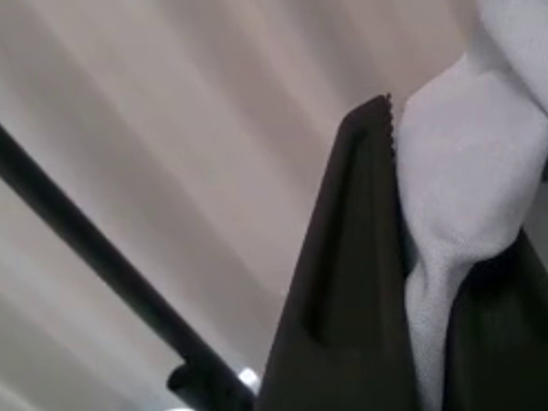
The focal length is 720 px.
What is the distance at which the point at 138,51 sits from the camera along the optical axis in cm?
106.6

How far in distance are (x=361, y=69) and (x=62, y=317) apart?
697 millimetres

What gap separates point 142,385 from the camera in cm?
148.6

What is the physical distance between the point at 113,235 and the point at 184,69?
311 millimetres

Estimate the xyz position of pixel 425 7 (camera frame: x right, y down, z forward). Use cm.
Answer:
(24.0, -31.0, 109.3)

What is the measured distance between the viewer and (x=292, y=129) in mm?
1188

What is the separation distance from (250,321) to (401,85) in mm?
529

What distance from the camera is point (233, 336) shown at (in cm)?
138.4

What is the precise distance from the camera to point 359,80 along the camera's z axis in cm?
115.6

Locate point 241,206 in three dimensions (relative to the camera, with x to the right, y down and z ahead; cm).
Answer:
(-5.1, 0.2, 125.7)

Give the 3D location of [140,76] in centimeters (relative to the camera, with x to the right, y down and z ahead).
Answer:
(-19.8, -19.5, 109.2)

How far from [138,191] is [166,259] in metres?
0.14

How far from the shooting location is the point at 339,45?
1.11m

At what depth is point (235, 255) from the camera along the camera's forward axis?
1.31m

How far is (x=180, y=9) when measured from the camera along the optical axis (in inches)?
40.76

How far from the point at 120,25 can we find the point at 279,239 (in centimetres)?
47.4

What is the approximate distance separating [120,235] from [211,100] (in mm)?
278

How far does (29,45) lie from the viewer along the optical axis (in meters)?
1.03
